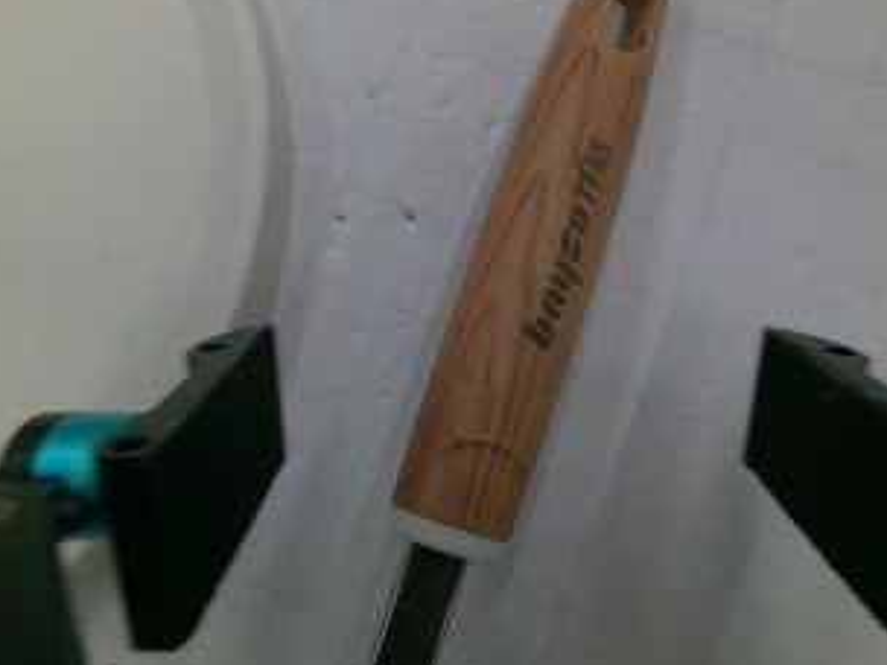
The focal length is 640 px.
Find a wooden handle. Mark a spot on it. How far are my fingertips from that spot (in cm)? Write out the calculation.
Where the fingertips would meet: pixel (509, 374), depth: about 11.4 cm
Wooden handle: pixel (500, 368), depth: about 10.1 cm
Ahead = object depth - fingertip depth = 10.1 - 11.4 = -1.3 cm
Right of the fingertips: about -0.2 cm
Down from the fingertips: about -0.2 cm
Distance = sqrt(ahead^2 + right^2 + down^2) = sqrt((-1.3)^2 + (-0.2)^2 + (-0.2)^2) = 1.3 cm
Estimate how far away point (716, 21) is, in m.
0.135
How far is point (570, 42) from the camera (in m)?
0.117
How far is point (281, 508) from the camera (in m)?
0.122
